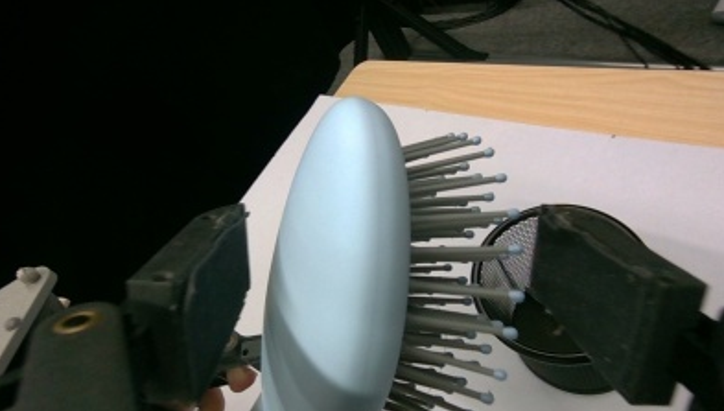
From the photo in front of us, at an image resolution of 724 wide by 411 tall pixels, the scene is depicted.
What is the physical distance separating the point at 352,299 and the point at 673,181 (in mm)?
332

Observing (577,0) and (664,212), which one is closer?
(664,212)

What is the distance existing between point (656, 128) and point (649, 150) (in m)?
0.047

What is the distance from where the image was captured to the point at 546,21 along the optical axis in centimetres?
140.5

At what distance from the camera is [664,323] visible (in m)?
0.066

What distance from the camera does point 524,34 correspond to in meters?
1.426

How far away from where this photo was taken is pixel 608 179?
1.082 ft

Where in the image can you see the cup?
(553, 351)

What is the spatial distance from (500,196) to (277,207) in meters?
0.275

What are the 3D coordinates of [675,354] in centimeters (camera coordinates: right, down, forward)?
(5.2, 2.5, 6.8)

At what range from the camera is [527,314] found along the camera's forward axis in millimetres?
295

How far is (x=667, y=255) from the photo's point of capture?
0.924 ft

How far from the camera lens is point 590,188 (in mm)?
334

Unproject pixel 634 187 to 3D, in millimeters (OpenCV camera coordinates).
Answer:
(214, -15, 317)

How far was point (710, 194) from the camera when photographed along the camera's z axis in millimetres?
289

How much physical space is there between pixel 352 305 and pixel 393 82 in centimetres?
54.3

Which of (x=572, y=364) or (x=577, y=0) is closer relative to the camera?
(x=572, y=364)

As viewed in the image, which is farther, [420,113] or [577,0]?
[577,0]
